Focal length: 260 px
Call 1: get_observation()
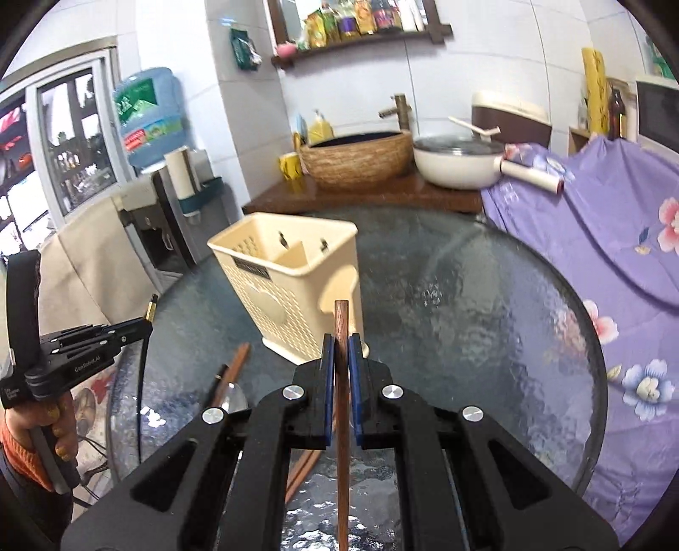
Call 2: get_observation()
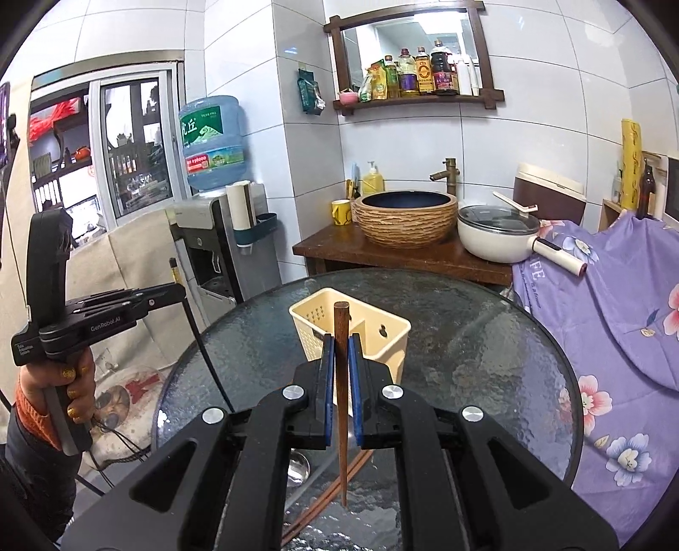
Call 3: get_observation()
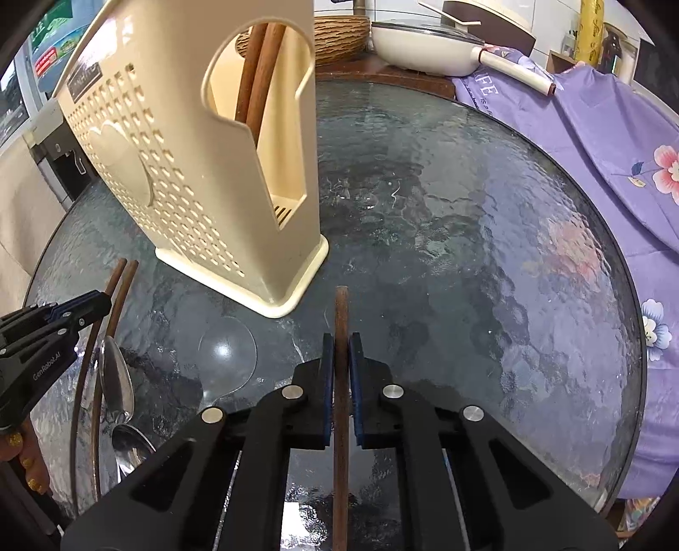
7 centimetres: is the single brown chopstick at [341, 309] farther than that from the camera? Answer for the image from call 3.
Yes

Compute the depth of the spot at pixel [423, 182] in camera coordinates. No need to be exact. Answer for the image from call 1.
Its depth is about 74 centimetres.

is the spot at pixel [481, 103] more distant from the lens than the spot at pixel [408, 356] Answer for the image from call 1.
Yes

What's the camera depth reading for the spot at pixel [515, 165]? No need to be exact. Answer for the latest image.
I'd say 23 centimetres.

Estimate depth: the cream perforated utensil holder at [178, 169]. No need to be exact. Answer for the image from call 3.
6 centimetres.

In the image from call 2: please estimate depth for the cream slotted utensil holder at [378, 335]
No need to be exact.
I'd say 33 centimetres.

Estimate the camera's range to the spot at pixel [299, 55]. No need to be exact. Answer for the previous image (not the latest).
The depth is 82 centimetres.

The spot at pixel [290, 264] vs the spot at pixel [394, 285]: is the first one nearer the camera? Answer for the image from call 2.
No

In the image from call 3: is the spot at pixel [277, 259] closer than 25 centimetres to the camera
Yes

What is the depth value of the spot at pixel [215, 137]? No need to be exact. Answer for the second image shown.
Estimated at 82 centimetres.

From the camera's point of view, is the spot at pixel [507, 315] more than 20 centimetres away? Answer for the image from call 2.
Yes

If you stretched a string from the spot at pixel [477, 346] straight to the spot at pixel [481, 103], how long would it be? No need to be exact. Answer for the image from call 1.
roughly 80 centimetres

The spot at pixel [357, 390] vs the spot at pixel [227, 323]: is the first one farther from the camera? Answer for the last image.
No

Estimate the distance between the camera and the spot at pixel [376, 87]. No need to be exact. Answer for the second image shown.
That's 91 centimetres.

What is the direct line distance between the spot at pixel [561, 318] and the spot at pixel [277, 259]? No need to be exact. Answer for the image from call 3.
It comes to 19 centimetres.

